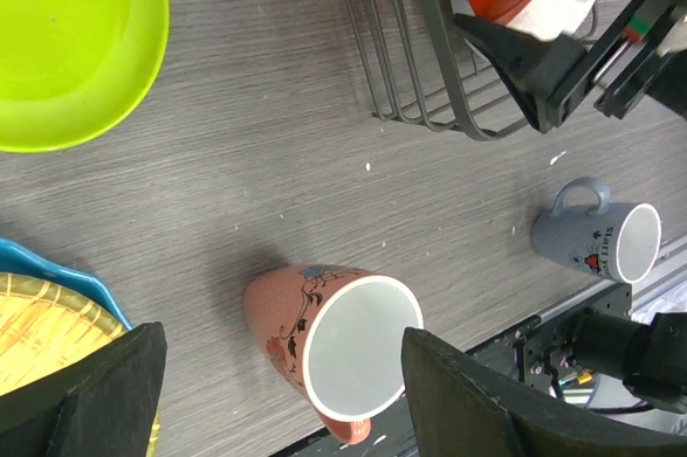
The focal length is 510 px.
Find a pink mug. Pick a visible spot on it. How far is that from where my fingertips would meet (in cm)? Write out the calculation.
Where the fingertips would meet: at (279, 333), depth ≈ 14.9 cm
Pink mug: at (299, 307), depth ≈ 26.5 cm
Forward = object depth - fingertip depth = 26.5 - 14.9 = 11.6 cm
Right of the fingertips ≈ 0.8 cm
Down from the fingertips ≈ 0.1 cm
Total distance = √(forward² + right² + down²) = √(11.6² + 0.8² + 0.1²) = 11.6 cm
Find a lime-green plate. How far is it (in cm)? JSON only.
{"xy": [19, 68], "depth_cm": 25.0}
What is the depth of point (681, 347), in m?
0.444
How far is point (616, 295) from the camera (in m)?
0.575
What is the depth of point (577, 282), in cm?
54.5
